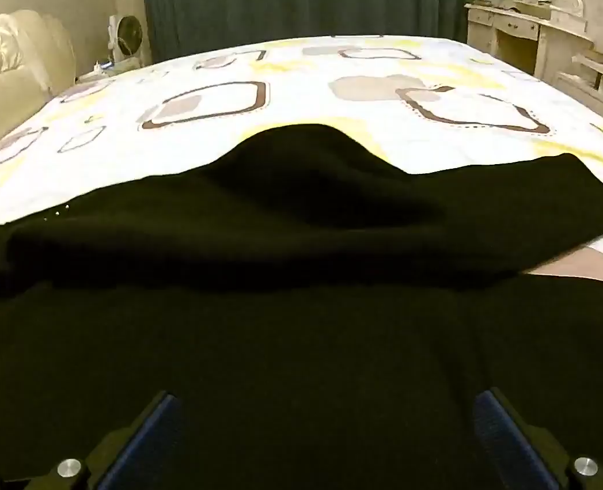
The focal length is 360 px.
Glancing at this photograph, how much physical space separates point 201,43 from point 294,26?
753 mm

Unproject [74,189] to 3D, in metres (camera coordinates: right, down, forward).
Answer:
(-0.344, -0.094, 0.452)

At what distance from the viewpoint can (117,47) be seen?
6.663ft

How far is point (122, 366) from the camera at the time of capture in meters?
0.20

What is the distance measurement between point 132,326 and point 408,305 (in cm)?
19.4

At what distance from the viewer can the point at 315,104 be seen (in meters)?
0.61

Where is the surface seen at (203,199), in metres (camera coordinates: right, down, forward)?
(-0.091, -0.044, 0.320)

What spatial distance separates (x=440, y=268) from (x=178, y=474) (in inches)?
8.45

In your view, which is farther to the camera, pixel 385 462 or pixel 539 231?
pixel 539 231

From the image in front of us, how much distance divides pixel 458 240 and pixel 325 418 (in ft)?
0.52

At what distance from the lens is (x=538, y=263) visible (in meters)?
0.24

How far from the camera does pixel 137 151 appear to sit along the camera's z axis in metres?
0.53

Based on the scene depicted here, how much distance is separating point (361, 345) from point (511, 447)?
0.445 feet

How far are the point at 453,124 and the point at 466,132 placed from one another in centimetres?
4.1

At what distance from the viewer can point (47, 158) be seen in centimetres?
63.5

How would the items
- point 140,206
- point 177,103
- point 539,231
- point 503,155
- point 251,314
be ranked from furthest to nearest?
point 177,103
point 503,155
point 140,206
point 539,231
point 251,314

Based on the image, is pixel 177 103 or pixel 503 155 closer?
pixel 503 155

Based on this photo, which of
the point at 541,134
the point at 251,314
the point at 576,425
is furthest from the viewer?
the point at 541,134

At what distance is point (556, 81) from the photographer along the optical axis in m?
1.58

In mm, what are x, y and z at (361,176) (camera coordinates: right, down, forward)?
(48, -56, 279)

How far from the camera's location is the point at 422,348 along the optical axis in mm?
199

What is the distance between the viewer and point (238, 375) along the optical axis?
0.641ft
